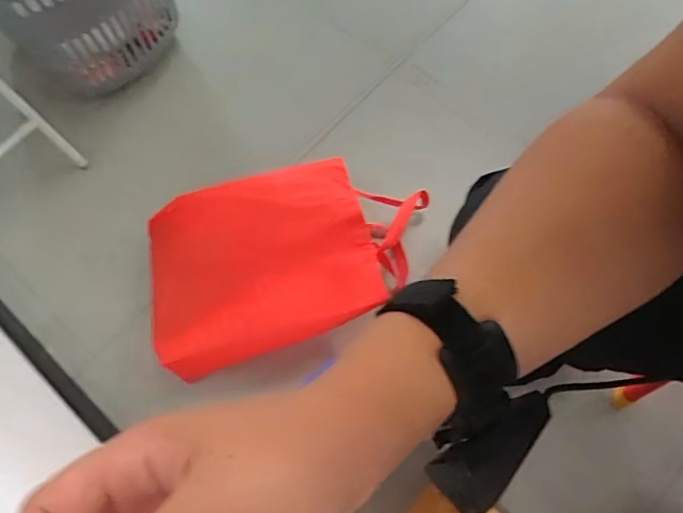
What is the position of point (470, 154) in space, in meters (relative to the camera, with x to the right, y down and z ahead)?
(0.295, -0.232, 1.192)

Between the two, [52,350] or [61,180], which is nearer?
[52,350]

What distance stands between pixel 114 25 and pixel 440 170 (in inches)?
27.99

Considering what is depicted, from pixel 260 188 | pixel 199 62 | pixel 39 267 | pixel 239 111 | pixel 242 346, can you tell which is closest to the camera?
pixel 242 346

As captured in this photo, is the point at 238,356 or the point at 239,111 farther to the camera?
the point at 239,111

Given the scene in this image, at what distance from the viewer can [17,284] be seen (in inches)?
37.25

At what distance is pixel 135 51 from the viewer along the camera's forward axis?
103.2 centimetres

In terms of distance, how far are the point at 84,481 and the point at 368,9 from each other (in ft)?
4.384

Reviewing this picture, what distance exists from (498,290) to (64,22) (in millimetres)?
906

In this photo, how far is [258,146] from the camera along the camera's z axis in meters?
1.375

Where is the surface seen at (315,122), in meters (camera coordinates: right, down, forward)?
(-0.072, -0.364, 1.419)

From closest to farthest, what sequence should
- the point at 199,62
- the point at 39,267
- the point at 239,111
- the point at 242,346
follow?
the point at 242,346 → the point at 39,267 → the point at 199,62 → the point at 239,111

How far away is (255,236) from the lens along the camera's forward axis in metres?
0.849

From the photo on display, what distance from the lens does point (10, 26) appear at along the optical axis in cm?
83.6

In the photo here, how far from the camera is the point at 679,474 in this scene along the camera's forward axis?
811 mm

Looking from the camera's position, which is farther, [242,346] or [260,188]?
[260,188]

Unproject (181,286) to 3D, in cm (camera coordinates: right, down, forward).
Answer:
(-26.1, 5.0, 85.1)

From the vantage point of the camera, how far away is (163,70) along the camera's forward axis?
3.679 feet

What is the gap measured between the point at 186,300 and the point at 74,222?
37.7cm

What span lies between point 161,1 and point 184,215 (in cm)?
50.5

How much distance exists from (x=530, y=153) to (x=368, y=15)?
111.2 centimetres

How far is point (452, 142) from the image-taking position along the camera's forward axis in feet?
3.852

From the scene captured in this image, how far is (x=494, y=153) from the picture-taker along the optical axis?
1218mm
